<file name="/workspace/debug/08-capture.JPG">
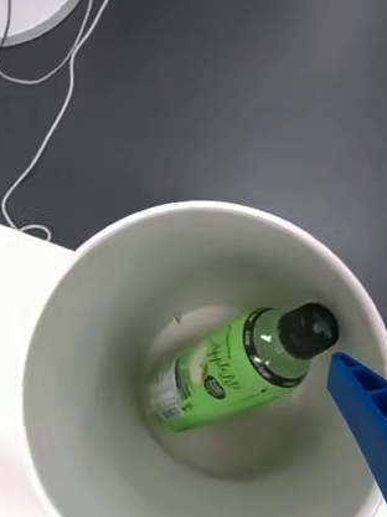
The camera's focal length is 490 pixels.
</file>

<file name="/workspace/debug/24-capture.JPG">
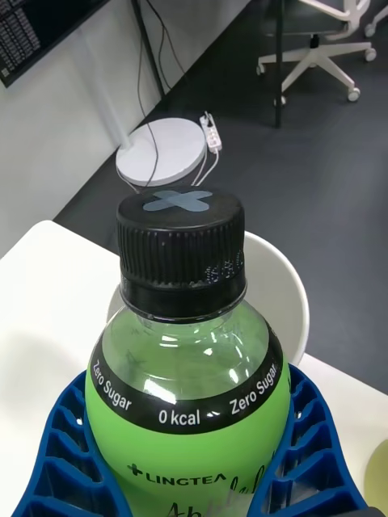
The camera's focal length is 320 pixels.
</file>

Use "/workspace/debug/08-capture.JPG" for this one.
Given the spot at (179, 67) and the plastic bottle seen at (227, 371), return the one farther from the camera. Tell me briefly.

Looks like the spot at (179, 67).

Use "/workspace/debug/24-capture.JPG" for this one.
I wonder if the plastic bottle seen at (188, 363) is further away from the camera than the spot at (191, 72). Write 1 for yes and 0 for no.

0

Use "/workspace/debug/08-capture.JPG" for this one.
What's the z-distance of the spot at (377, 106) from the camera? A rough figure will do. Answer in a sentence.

It's roughly 1.3m from the lens.

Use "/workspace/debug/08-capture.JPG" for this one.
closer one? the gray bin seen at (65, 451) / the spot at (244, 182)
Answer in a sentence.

The gray bin seen at (65, 451) is the nearer one.

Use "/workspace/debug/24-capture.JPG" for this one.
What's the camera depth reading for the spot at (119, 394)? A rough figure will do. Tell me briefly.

About 0.1m.

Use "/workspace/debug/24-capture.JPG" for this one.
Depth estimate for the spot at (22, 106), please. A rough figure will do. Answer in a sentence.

That's 1.4m.

